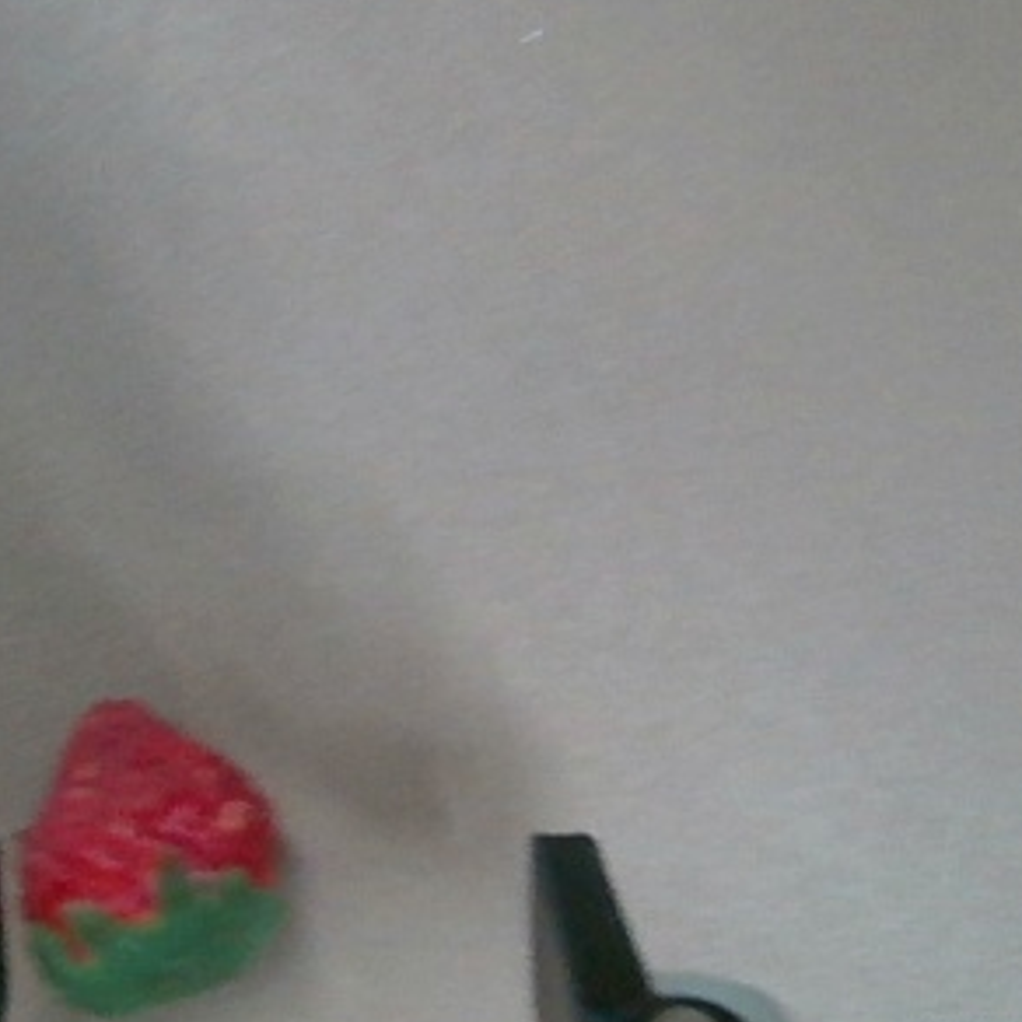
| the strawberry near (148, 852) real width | 0.03 m. |
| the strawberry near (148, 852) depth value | 0.16 m. |
